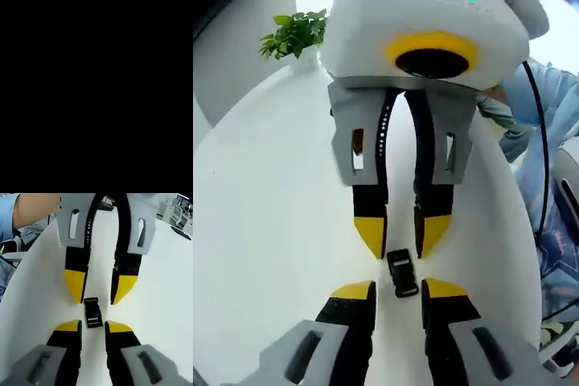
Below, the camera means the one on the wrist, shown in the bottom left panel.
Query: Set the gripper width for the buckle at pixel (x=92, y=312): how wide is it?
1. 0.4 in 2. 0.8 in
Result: 2
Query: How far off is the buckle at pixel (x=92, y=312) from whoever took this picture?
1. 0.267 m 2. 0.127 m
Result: 2
